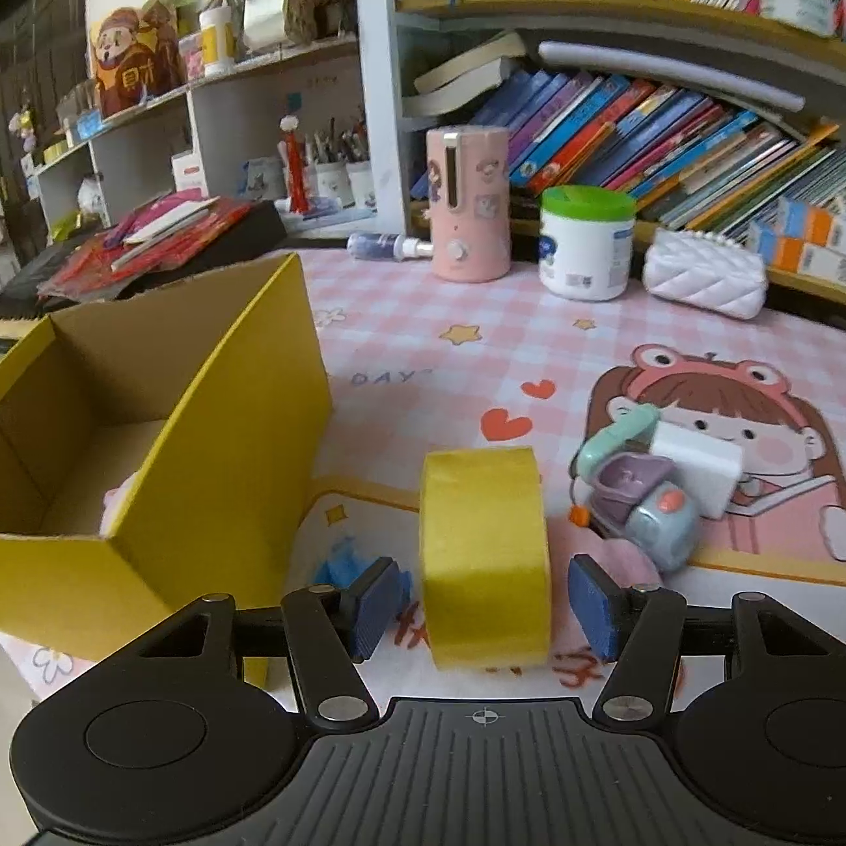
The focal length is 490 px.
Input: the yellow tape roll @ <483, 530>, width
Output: 42mm
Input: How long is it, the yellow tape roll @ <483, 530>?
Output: 82mm
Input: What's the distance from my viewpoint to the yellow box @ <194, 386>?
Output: 160mm
